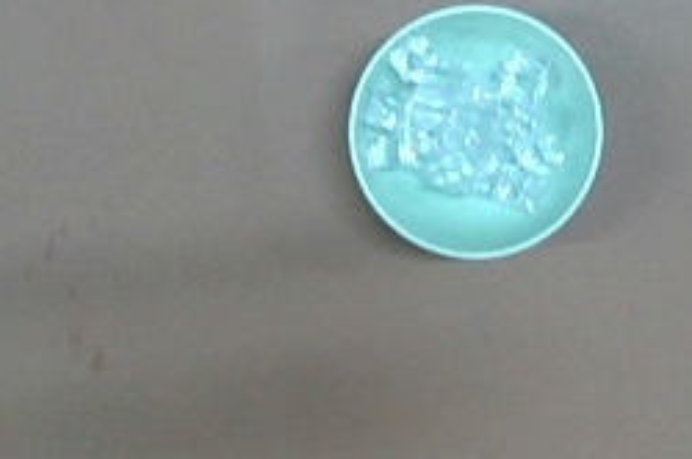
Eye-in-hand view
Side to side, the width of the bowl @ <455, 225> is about 5.4 inches.
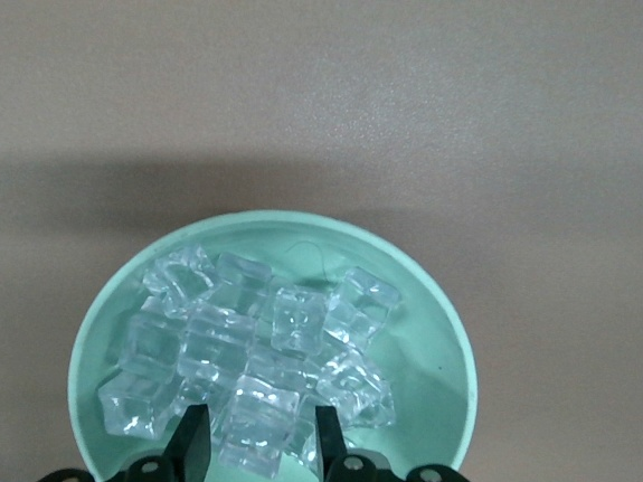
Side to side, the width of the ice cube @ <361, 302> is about 0.9 inches.
